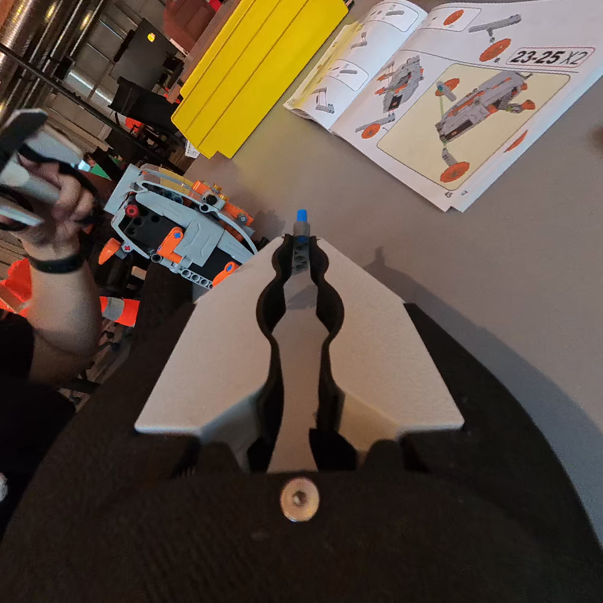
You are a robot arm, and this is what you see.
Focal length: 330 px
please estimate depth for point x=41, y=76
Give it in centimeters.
214.2 centimeters
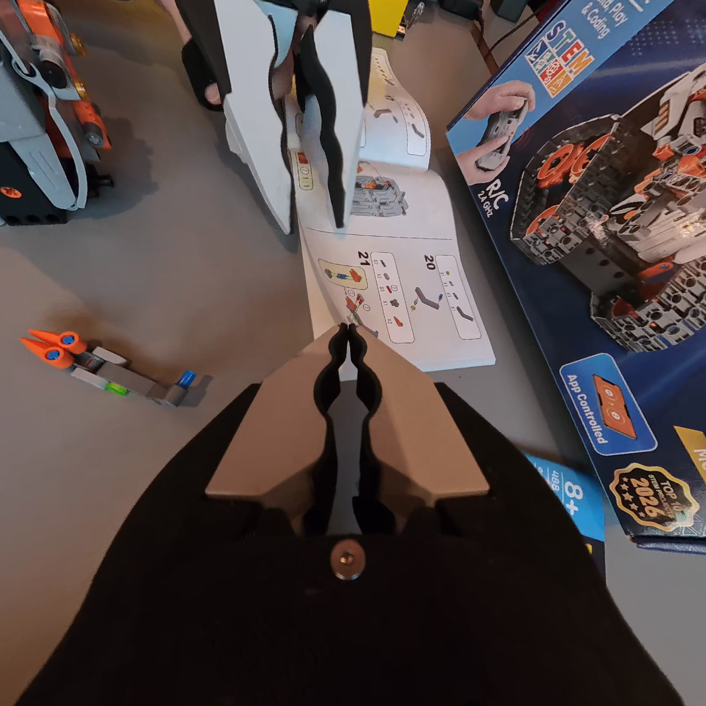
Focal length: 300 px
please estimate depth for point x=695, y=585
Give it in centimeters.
18.1 centimeters
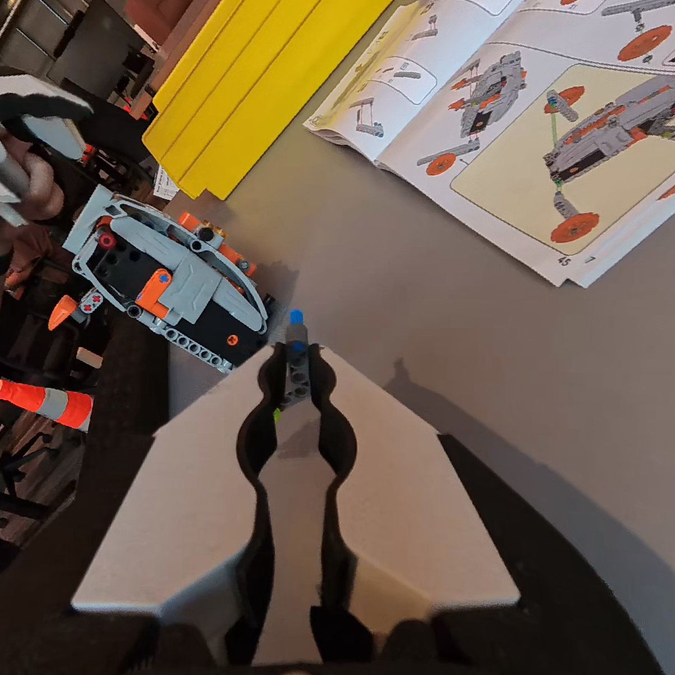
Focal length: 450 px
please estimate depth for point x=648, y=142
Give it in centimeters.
17.8 centimeters
